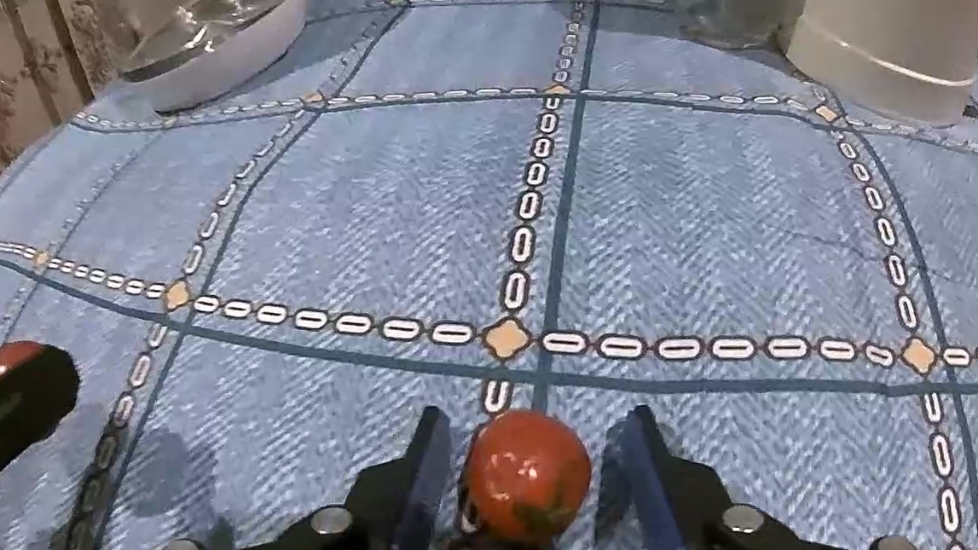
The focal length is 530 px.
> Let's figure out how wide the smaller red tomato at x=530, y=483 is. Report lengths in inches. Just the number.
1.0
